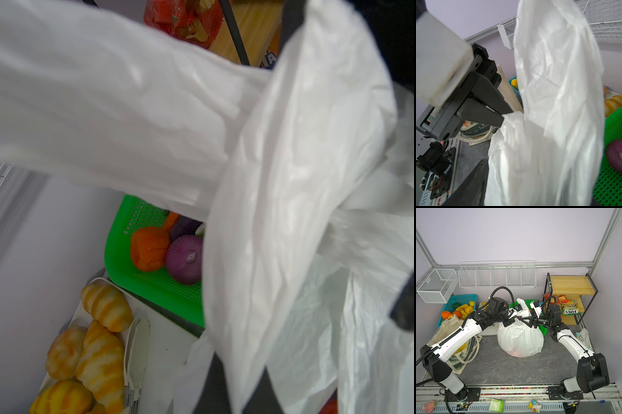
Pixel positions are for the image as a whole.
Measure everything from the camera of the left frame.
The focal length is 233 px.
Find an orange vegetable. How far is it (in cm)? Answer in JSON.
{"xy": [149, 252], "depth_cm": 36.2}
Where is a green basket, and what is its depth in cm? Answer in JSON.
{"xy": [155, 287], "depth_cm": 33.3}
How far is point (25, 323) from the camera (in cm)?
40.8
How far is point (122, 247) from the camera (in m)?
0.39
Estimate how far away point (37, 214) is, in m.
0.39
